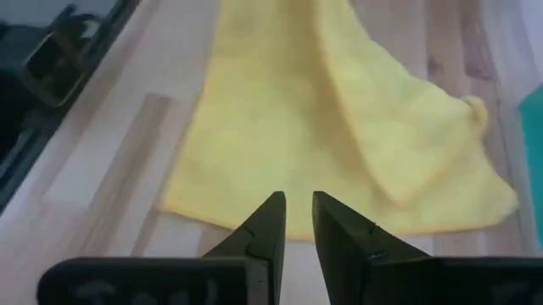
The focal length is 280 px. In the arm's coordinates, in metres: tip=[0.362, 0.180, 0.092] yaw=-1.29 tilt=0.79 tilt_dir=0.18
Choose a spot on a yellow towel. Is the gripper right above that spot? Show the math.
Yellow towel: pixel (319, 119)
Spot straight below the gripper: (271, 237)
Offset right in the image ≈ 0.040 m
Offset up in the image ≈ 0.101 m
Image right, in the arm's axes = (cos(yaw), sin(yaw)) = (cos(-1.29), sin(-1.29)) = (0.277, -0.961)
Image up, in the arm's axes = (-sin(yaw), cos(yaw)) = (0.961, 0.277)
Move = offset right × image right + offset up × image up = 0.040 × (0.277, -0.961) + 0.101 × (0.961, 0.277) = (0.108, -0.010) m
Goal = tip + move = (0.362, 0.180) + (0.108, -0.010) = (0.470, 0.170) m
Distance to move = √(0.108² + (-0.010)²) = 0.108 m
Lined up (within 0.02 m)? 0.108 ≥ 0.02, so no
